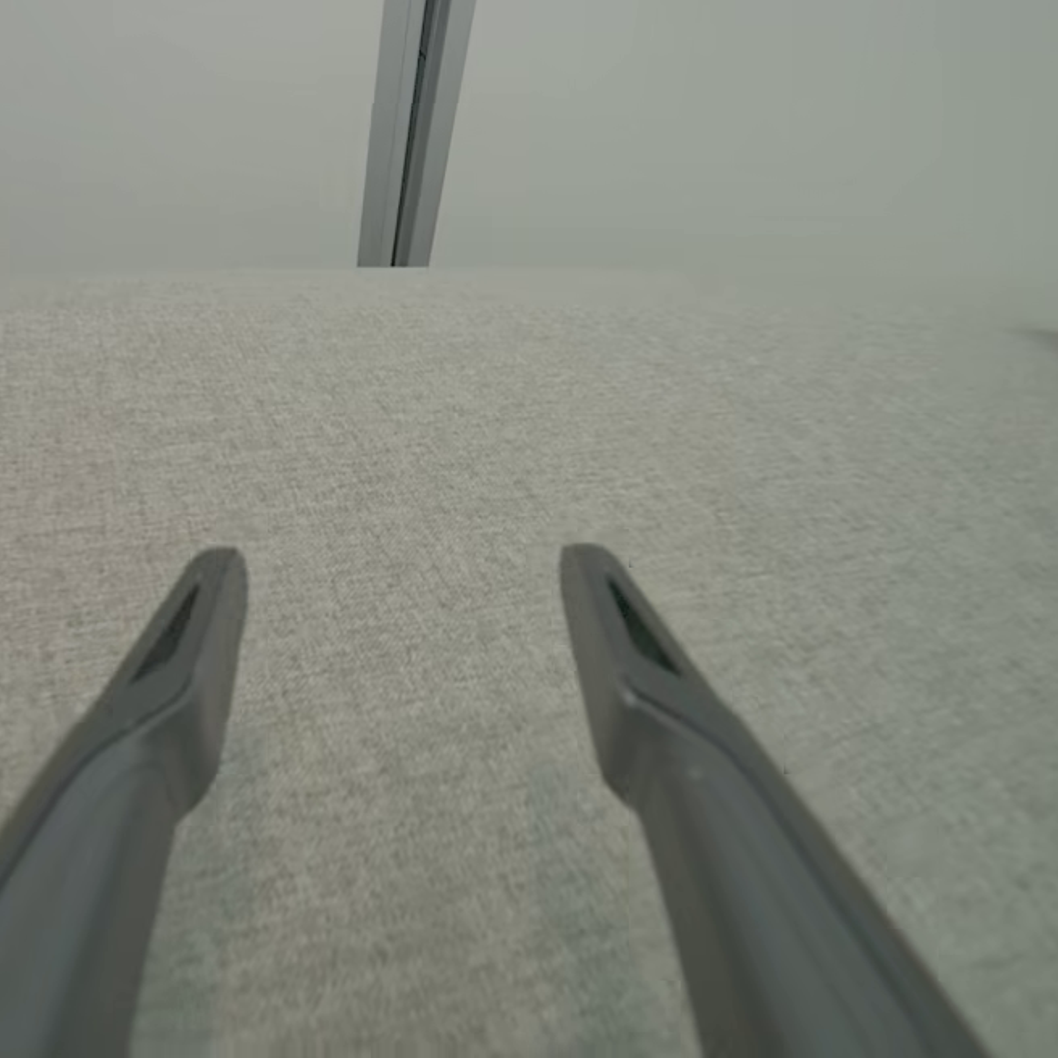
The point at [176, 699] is 4 cm above the tabletop.
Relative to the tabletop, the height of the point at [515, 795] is 0 cm.
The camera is 11 cm above the tabletop.
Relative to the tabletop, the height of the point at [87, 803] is 4 cm.
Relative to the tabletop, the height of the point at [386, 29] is 4 cm.
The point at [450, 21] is 5 cm above the tabletop.
